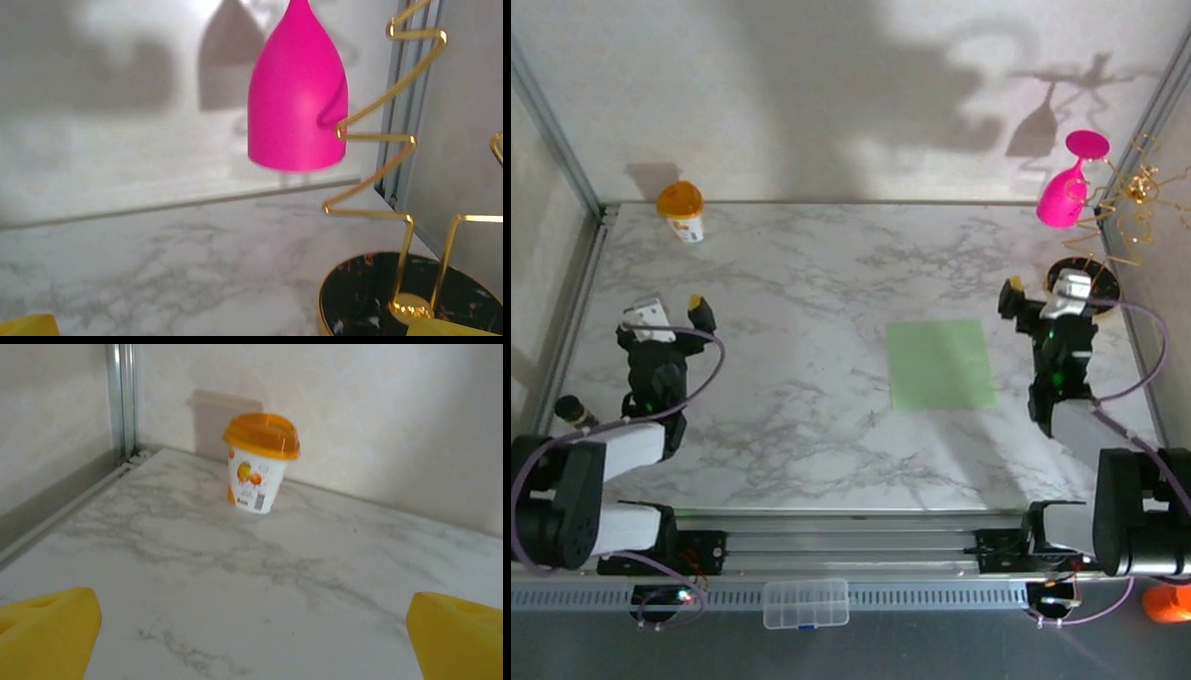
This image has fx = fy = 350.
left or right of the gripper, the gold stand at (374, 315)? Aligning the TCP with the gold stand at (374, 315) requires a shift to the right.
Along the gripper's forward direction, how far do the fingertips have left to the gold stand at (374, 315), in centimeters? Depth-wise, along the approach, the gold stand at (374, 315) lies in front of the fingers by 16.4 cm.
